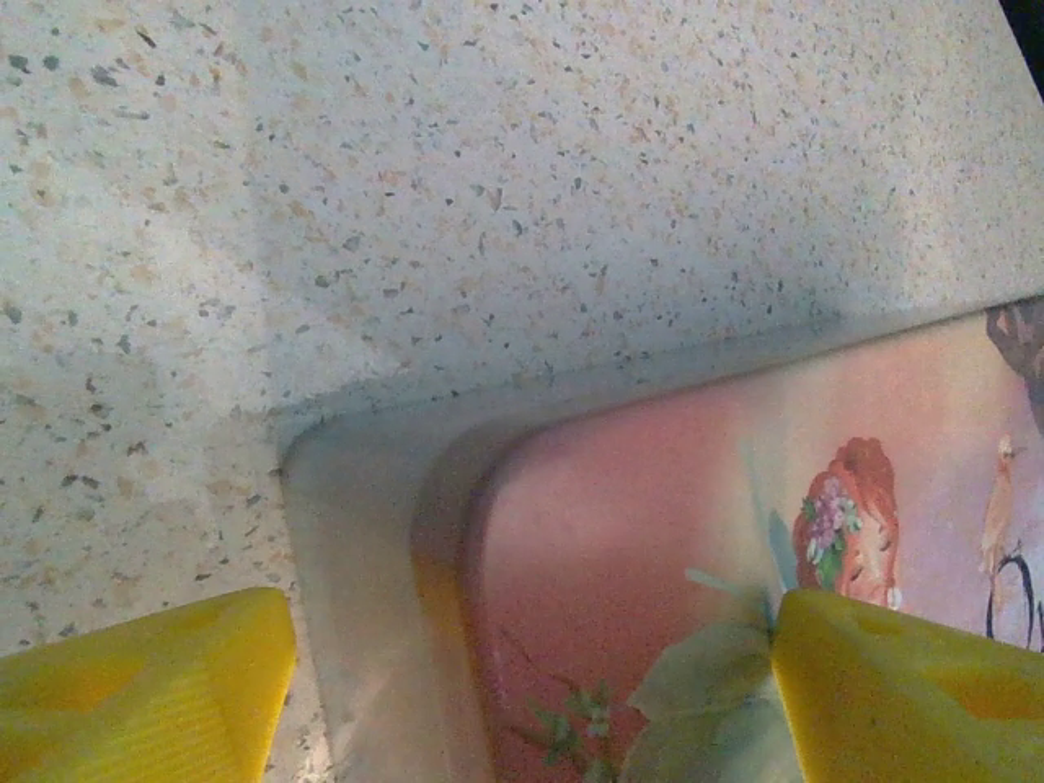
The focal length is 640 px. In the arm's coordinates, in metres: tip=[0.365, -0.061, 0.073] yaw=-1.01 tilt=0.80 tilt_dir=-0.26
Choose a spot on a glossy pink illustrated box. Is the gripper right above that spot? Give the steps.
Glossy pink illustrated box: pixel (883, 460)
Spot straight below the gripper: (530, 623)
Gap right in the picture: about 0.058 m
Gap up in the picture: about 0.023 m
Picture right, in the arm's axes = (cos(yaw), sin(yaw)) = (cos(-1.01), sin(-1.01)) = (0.532, -0.847)
Picture up, in the arm's axes = (-sin(yaw), cos(yaw)) = (0.847, 0.532)
Move = gap right * picture right + gap up * picture up = 0.058 * (0.532, -0.847) + 0.023 * (0.847, 0.532) = (0.050, -0.037) m
Target = tip + move = (0.365, -0.061) + (0.050, -0.037) = (0.415, -0.098) m
Length of the move = sqrt(0.050^2 + (-0.037)^2) = 0.062 m
Lined up (within 0.02 m)? 0.062 >= 0.02, so no
